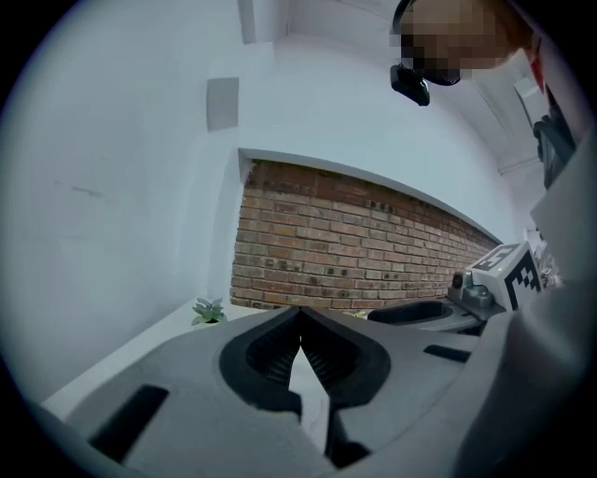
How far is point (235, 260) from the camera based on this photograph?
66.7 cm

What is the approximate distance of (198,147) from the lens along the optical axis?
0.45 meters

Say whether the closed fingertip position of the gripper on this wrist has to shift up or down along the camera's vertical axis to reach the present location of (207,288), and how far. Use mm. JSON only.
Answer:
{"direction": "down", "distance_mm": 135}

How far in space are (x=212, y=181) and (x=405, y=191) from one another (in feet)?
3.30

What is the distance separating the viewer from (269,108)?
0.55 meters

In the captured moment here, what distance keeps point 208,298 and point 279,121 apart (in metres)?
0.84

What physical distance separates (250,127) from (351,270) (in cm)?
88.1

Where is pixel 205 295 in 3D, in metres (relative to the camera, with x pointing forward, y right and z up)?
(0.463, -0.354, -0.219)

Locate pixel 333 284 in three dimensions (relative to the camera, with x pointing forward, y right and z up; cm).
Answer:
(71.6, 18.8, -24.4)

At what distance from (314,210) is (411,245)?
695 millimetres

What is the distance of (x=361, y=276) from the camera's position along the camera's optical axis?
0.73 meters

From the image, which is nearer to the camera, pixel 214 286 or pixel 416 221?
pixel 214 286

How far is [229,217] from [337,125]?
0.70 metres

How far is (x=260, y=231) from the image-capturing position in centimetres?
68.6

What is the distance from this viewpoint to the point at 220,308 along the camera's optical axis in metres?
0.33

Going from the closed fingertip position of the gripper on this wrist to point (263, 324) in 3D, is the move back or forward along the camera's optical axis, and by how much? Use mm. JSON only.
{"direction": "back", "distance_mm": 33}

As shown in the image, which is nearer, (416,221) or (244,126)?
(244,126)

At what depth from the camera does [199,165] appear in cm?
46.7

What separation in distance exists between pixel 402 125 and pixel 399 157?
0.30 meters

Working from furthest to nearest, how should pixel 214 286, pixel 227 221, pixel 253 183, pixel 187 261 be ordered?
pixel 253 183 > pixel 227 221 > pixel 214 286 > pixel 187 261

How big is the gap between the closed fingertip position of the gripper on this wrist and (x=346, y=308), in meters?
0.75

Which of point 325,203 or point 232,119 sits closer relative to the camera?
point 232,119

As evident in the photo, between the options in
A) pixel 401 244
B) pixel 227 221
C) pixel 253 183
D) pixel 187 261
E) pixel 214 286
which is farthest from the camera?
pixel 401 244

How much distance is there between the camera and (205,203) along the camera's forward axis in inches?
18.54

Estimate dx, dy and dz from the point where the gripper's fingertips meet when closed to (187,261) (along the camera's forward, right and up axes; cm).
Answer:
(34.4, -43.2, -3.6)

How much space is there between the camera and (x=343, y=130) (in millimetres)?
592

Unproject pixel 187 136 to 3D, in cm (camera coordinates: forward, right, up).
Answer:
(37.3, -40.7, 37.7)
